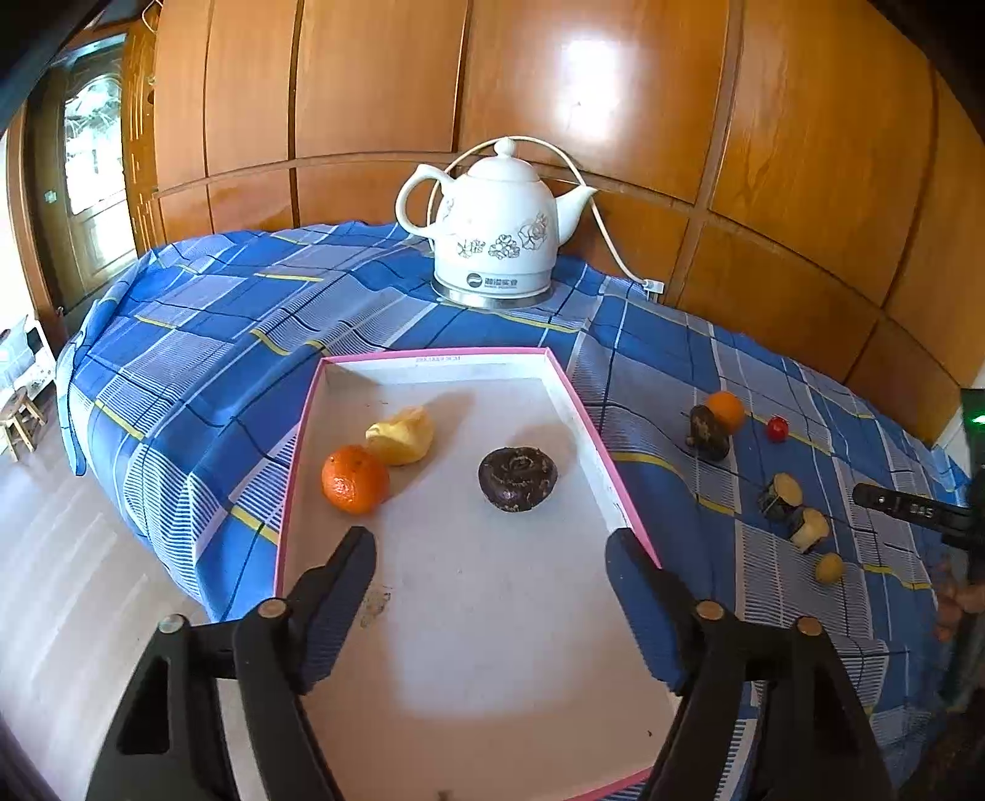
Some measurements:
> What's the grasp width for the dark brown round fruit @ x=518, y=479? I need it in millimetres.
About 45 millimetres, judging by the image.
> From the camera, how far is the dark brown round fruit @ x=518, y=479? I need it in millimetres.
Roughly 210 millimetres from the viewpoint.
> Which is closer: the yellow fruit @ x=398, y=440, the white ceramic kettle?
The yellow fruit, it seems.
